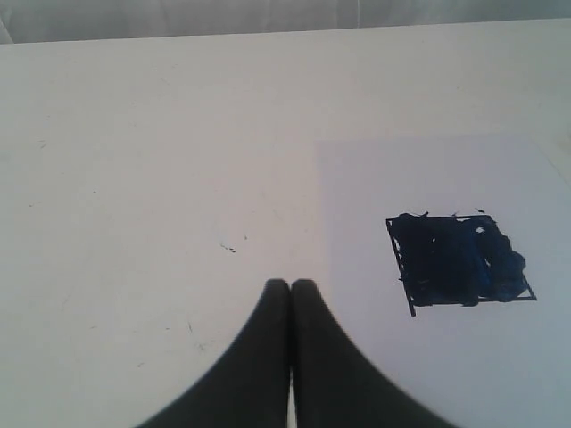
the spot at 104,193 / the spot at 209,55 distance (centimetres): 30.7
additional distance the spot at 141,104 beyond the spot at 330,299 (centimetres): 22.3
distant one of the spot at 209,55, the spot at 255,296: spot at 209,55
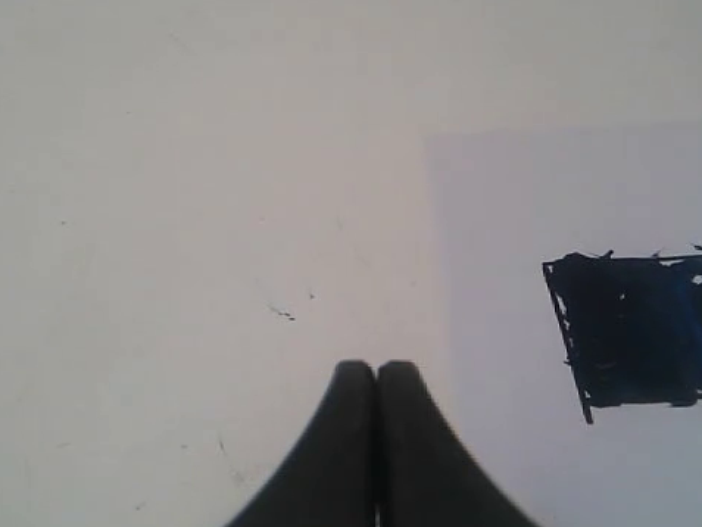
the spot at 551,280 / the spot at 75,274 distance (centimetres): 23.0
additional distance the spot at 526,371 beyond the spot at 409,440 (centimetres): 21.0
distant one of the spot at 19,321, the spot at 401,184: spot at 401,184
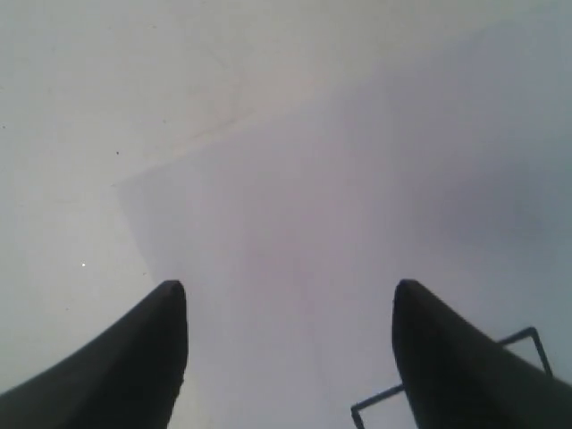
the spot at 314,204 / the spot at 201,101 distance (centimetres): 6.1
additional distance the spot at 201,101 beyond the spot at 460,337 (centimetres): 8.8
